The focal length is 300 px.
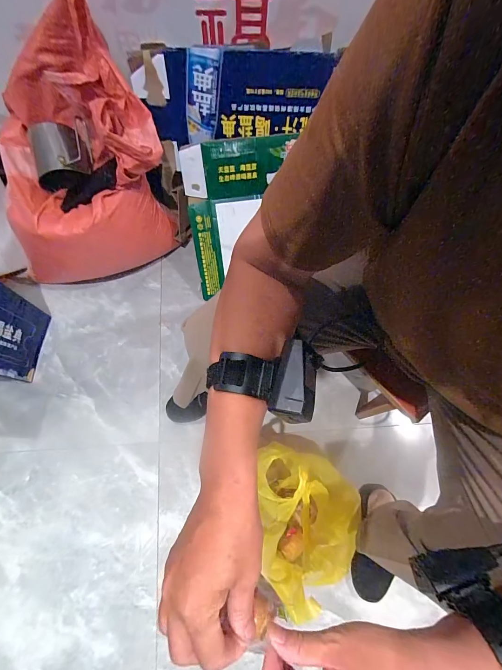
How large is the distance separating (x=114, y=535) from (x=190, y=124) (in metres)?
0.984

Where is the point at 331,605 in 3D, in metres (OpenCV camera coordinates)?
(0.177, 0.604, 0.636)

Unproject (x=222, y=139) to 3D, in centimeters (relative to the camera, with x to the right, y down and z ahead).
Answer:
(-7.0, -44.9, 72.7)

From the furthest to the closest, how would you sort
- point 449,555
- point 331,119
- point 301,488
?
1. point 301,488
2. point 449,555
3. point 331,119

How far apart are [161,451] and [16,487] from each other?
36.7 centimetres

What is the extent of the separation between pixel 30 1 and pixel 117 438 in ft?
3.026

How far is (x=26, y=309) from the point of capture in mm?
769

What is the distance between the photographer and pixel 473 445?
39.1cm

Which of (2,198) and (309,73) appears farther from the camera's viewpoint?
(2,198)

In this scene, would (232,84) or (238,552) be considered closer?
(238,552)

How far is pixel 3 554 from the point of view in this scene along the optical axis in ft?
2.169

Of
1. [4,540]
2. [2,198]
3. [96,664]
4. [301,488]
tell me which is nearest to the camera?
[301,488]

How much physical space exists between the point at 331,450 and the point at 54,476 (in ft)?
2.306

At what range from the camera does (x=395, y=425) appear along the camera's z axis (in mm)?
760

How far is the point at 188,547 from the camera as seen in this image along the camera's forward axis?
211 mm

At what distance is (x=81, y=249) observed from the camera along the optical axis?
72.3 cm

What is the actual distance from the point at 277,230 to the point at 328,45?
720 mm

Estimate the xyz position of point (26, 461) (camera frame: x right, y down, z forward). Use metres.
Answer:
(-0.575, 0.324, 0.731)

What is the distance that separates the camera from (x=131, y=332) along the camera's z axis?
0.846 meters

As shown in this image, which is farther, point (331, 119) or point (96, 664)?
point (96, 664)

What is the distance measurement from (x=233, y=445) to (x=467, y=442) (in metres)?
0.349

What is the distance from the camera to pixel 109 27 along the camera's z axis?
627 mm

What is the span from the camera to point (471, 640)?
22.4 centimetres
